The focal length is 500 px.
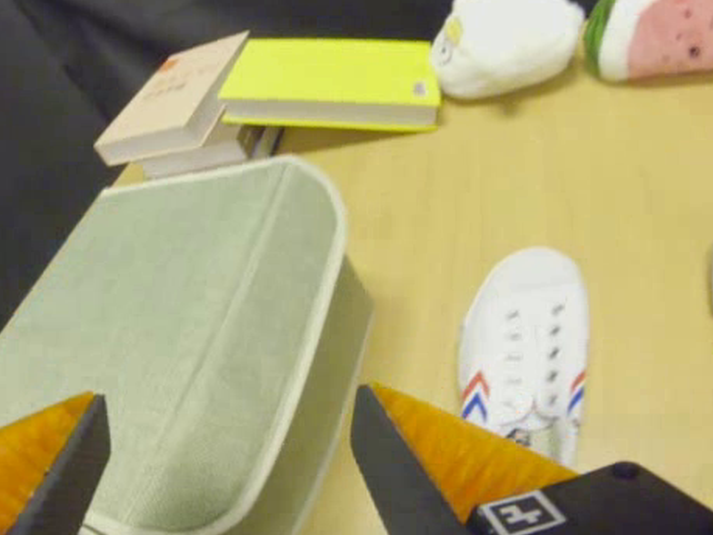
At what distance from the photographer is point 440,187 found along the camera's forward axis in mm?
503

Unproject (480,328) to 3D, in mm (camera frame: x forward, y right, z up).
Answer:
(340, 88, -50)

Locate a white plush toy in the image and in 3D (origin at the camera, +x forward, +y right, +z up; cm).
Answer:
(505, 38), at (49.4, 18.5, 28.1)

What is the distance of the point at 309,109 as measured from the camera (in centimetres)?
55.0

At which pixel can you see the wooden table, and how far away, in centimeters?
(589, 160), 45.6 centimeters

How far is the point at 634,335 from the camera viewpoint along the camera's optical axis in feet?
1.038

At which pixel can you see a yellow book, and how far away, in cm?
(334,81), 55.7 cm

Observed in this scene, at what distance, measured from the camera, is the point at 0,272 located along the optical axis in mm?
903

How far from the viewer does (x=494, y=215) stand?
449 millimetres

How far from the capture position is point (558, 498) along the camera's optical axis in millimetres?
86

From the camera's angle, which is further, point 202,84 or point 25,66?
point 25,66

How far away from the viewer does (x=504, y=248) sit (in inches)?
16.43

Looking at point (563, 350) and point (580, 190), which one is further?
point (580, 190)

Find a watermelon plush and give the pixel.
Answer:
[692, 14]

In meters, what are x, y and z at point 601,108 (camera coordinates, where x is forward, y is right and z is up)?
(0.505, 0.298, 0.190)

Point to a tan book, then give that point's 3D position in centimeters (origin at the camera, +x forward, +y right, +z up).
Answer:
(174, 100), at (56.8, -22.4, 24.0)

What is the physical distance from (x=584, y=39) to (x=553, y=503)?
0.605m

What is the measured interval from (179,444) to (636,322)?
1.010 ft

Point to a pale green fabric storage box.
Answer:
[177, 341]

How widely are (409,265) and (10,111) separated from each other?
0.966 m

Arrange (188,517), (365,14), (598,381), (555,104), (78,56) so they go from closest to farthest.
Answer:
(188,517), (598,381), (555,104), (365,14), (78,56)

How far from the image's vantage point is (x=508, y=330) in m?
0.329

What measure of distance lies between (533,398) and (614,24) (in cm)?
46.0
